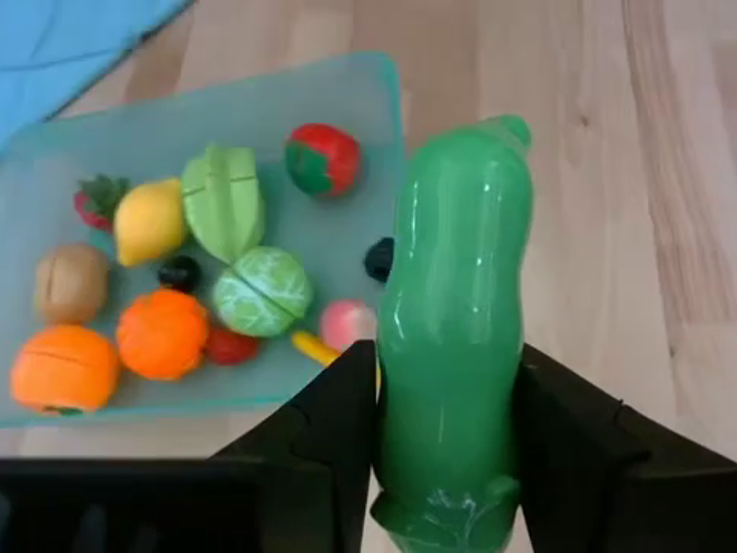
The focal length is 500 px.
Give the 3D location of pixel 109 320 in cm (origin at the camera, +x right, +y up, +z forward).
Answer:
(-16.8, -2.9, 32.6)

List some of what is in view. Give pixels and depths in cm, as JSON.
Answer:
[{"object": "long green pod", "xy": [455, 307], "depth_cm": 8.2}]

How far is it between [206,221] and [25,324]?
5.79 inches

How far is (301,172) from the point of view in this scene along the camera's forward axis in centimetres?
29.5

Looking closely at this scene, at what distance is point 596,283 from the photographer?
26.3 centimetres

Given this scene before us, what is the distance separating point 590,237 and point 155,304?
24.6 cm

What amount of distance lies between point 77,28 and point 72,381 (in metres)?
0.343

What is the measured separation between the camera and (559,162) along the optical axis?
296 mm

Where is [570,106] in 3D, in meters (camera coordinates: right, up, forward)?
(0.127, 0.106, 0.308)

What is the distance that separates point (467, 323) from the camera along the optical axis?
0.269 feet

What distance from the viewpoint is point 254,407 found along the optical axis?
0.283 meters

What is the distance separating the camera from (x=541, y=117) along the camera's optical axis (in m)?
0.310

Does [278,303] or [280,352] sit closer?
[278,303]

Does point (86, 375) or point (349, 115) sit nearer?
point (86, 375)

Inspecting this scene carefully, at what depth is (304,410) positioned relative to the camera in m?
0.073

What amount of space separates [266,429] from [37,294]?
293 millimetres

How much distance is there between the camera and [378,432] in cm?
9.0

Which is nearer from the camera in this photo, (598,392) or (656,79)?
(598,392)
